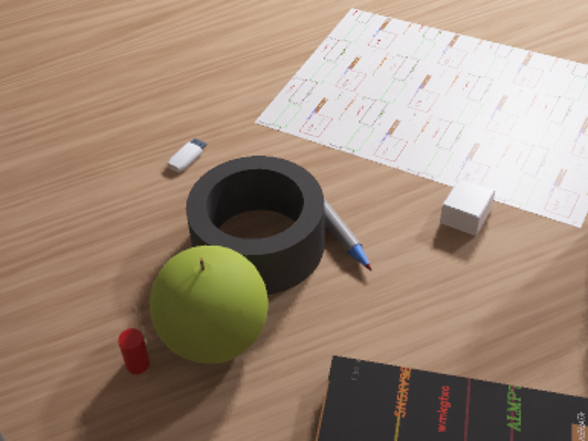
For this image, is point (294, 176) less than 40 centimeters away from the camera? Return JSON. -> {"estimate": false}
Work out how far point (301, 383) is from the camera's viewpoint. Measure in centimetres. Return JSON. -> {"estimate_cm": 60}
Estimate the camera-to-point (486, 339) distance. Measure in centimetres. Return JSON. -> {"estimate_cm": 62}
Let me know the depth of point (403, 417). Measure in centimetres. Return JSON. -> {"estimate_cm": 56}
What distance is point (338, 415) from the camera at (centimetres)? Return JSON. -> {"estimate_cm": 56}
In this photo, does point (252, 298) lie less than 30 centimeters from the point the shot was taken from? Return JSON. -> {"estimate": false}
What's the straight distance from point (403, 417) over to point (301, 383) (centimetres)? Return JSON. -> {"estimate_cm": 8}
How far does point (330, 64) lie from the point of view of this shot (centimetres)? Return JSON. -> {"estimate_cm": 85}
